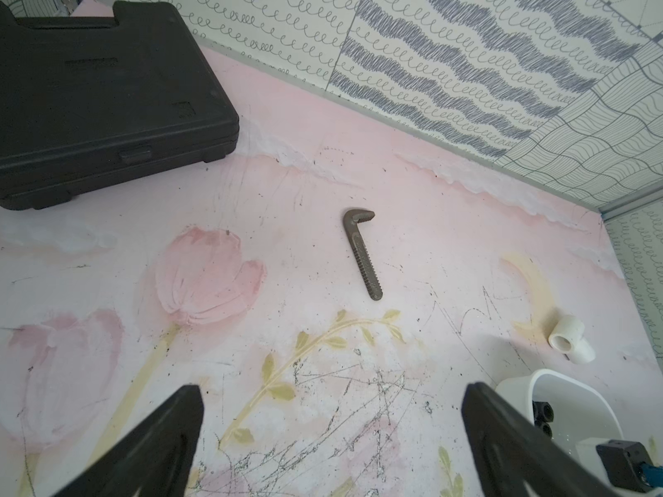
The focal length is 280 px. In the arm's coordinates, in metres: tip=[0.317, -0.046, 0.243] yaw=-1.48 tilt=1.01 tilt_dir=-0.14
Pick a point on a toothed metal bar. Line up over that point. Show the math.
Toothed metal bar: pixel (364, 251)
Going straight down, the gripper lands at: (253, 404)
Error right in the picture ≈ 0.135 m
Error up in the picture ≈ 0.191 m
Picture right, in the arm's axes = (cos(yaw), sin(yaw)) = (cos(-1.48), sin(-1.48)) = (0.091, -0.996)
Picture up, in the arm's axes = (-sin(yaw), cos(yaw)) = (0.996, 0.091)
Move = error right * picture right + error up * picture up = 0.135 * (0.091, -0.996) + 0.191 * (0.996, 0.091) = (0.203, -0.117) m
New position = tip + move = (0.317, -0.046) + (0.203, -0.117) = (0.520, -0.163) m
Distance to move = sqrt(0.203^2 + (-0.117)^2) = 0.234 m
Already lined up (within 0.02 m)? 0.234 >= 0.02, so no
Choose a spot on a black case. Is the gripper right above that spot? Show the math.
Black case: pixel (69, 98)
Going straight down, the gripper lands at: (253, 404)
Error right in the picture ≈ -0.229 m
Error up in the picture ≈ 0.261 m
Picture right, in the arm's axes = (cos(yaw), sin(yaw)) = (cos(-1.48), sin(-1.48)) = (0.091, -0.996)
Picture up, in the arm's axes = (-sin(yaw), cos(yaw)) = (0.996, 0.091)
Move = error right * picture right + error up * picture up = -0.229 * (0.091, -0.996) + 0.261 * (0.996, 0.091) = (0.239, 0.252) m
New position = tip + move = (0.317, -0.046) + (0.239, 0.252) = (0.556, 0.206) m
Distance to move = sqrt(0.239^2 + 0.252^2) = 0.347 m
Lined up (within 0.02 m)? 0.347 >= 0.02, so no
